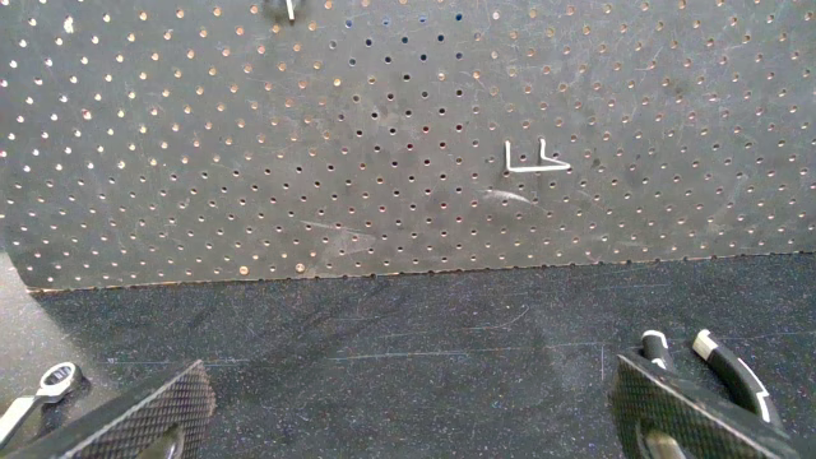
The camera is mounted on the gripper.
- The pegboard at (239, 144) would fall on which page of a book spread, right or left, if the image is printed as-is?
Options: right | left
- left
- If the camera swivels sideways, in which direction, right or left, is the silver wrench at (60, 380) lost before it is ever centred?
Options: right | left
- right
